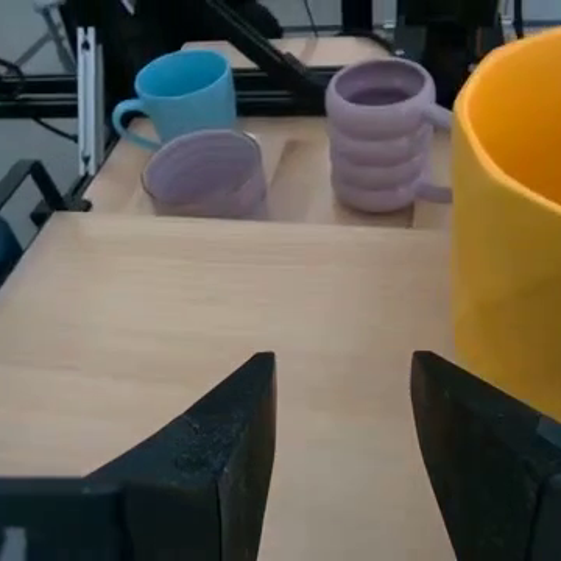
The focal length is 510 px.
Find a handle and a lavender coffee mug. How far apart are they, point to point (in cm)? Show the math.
Handle: pixel (130, 106), depth ≈ 47.5 cm
Lavender coffee mug: pixel (387, 114), depth ≈ 37.1 cm
Offset in the image plane ≈ 22.8 cm
Depth offset = 47.5 - 37.1 = 10.4 cm
Total distance = sqrt(offset in the image plane^2 + depth offset^2) = sqrt(22.8^2 + 10.4^2) = 25.1 cm
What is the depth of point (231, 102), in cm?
47.9
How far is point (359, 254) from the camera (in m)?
0.228
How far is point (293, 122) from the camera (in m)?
0.546
